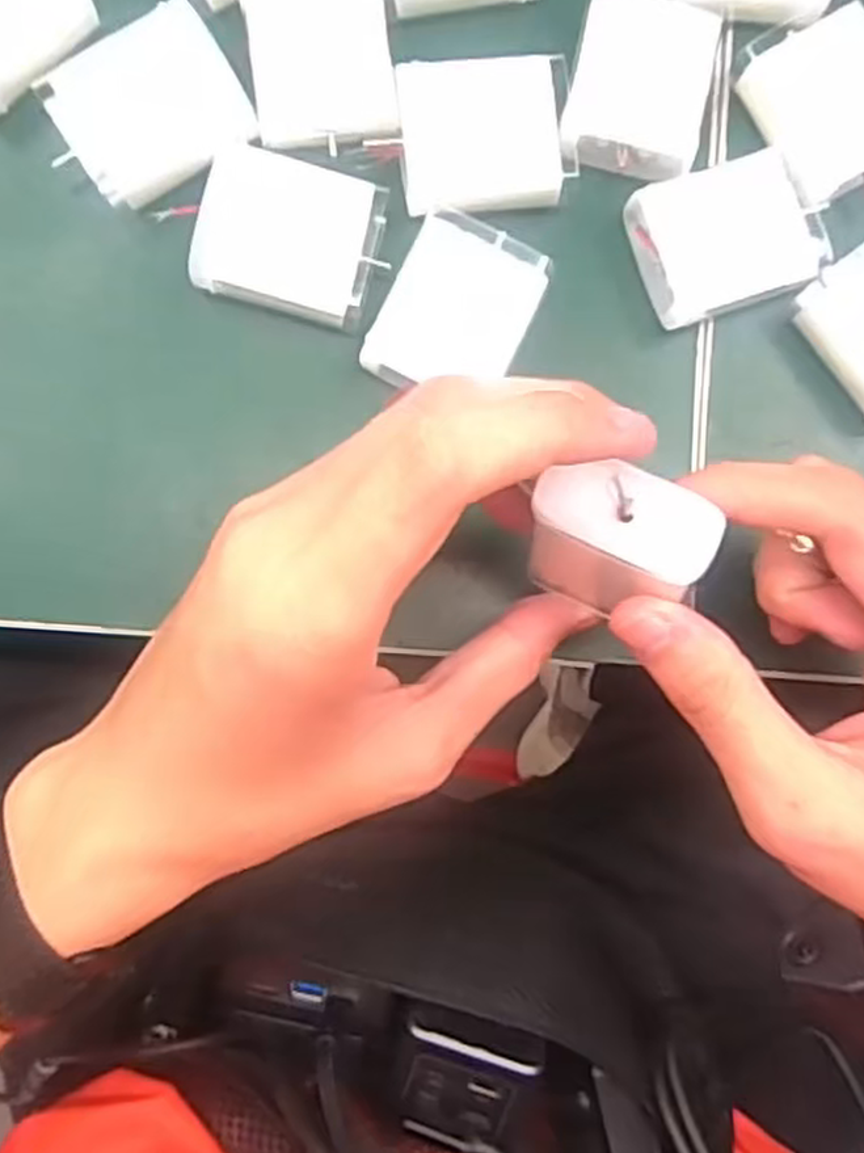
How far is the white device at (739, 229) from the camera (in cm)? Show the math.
Opposite edges: (636, 269), (805, 211)
True span: about 5.5 cm
Apparent span = sqrt((805 - 636)^2 + (269 - 211)^2) = 179 px
Focal length: about 930 px
Depth = focal length * true span / apparent span = 930 * 5.5 / 179 = 28.6 cm
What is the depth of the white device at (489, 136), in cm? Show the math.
Opposite edges: (400, 136), (559, 136)
True span: about 4.7 cm
Apparent span = 559 - 400 = 159 px
Depth = focal length * true span / apparent span = 930 * 4.7 / 159 = 27.5 cm
